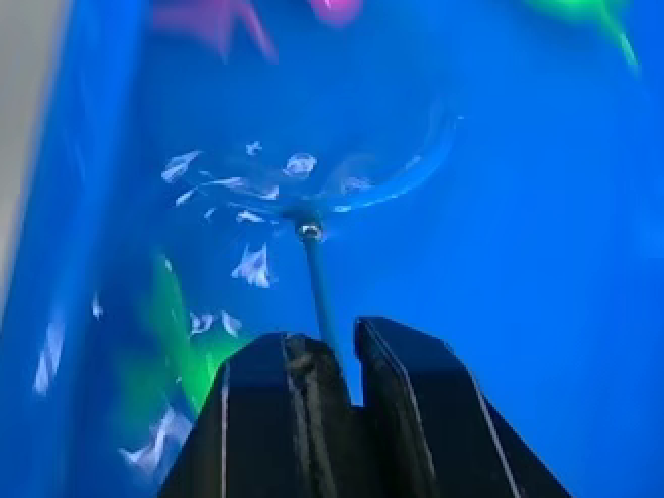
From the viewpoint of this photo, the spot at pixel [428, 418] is 6.8 centimetres away.
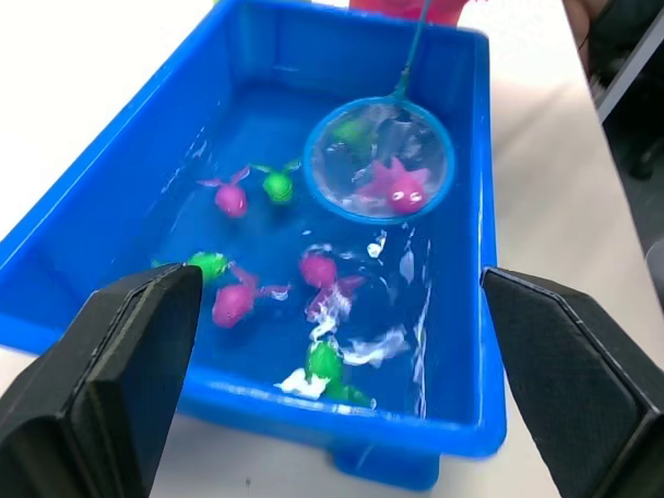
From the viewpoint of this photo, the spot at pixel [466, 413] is 14.3 centimetres away.
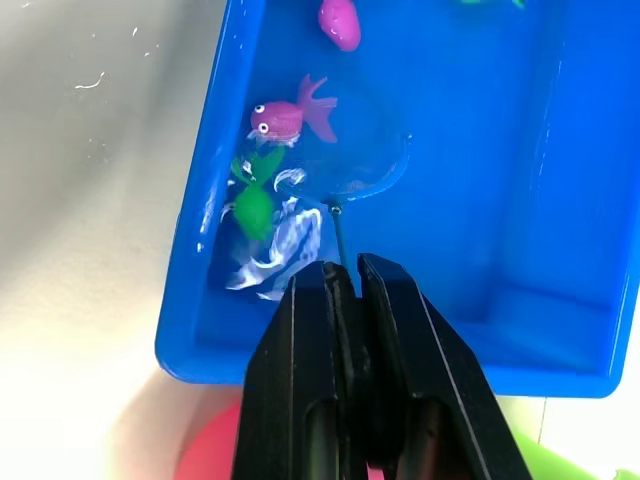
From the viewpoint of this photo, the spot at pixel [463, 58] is 21.6 centimetres away.
